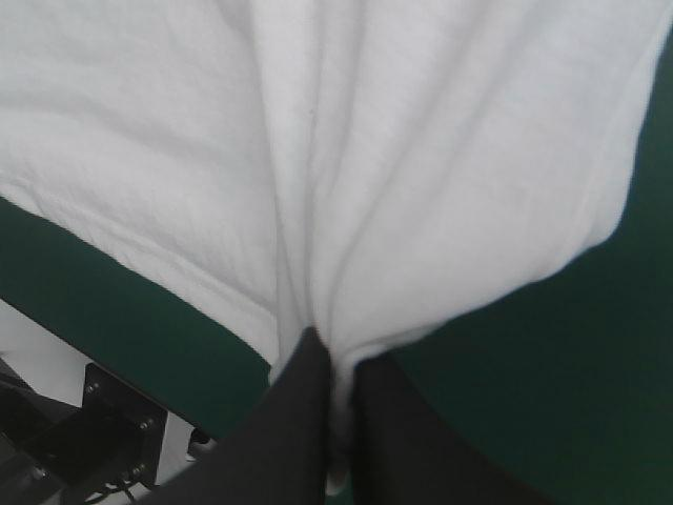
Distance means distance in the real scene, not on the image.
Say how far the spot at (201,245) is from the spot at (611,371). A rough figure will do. ~14 centimetres
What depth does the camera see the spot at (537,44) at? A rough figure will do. ~13 centimetres
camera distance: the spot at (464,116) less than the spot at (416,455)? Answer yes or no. no
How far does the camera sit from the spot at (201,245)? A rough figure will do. ~20 centimetres
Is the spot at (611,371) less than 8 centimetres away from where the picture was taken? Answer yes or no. no
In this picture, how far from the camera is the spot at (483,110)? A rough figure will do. ~13 centimetres
